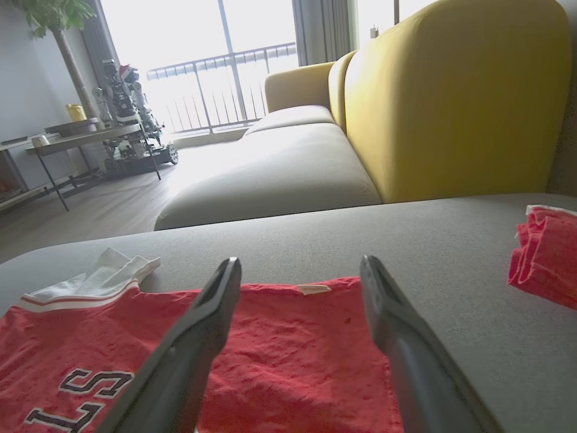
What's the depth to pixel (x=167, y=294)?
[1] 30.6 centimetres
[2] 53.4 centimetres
[1] 30.6 centimetres
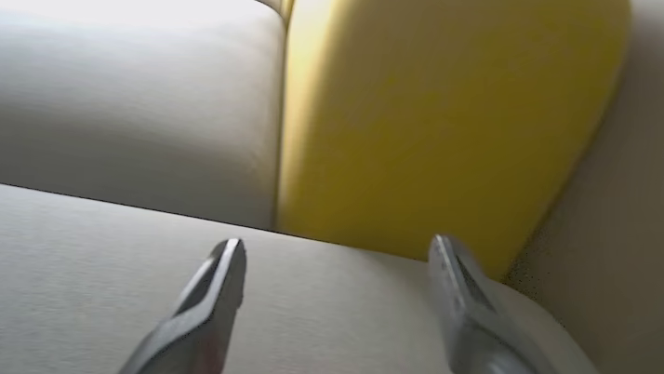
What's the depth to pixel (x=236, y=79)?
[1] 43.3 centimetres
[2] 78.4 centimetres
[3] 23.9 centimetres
[2] 78.4 centimetres
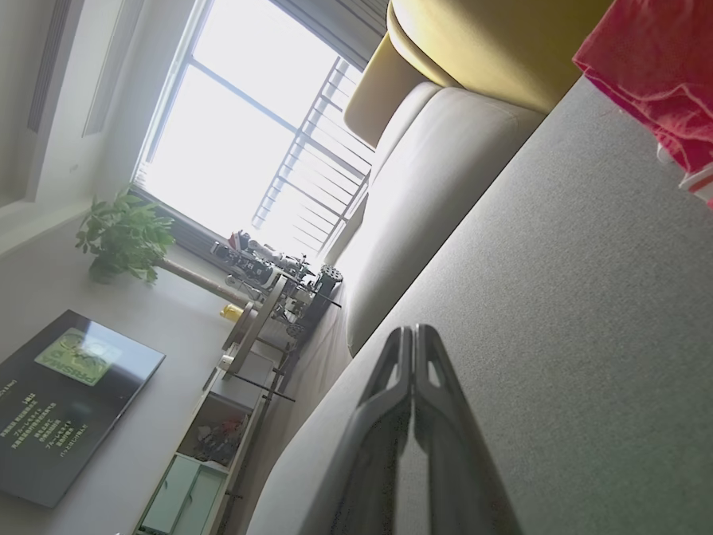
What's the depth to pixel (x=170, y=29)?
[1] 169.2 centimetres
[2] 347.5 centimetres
[2] 347.5 centimetres
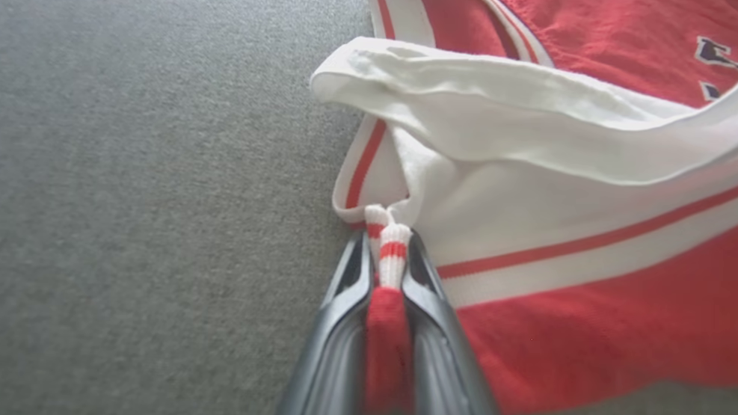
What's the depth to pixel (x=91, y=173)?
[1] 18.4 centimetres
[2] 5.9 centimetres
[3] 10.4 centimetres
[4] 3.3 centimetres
[3] 10.4 centimetres
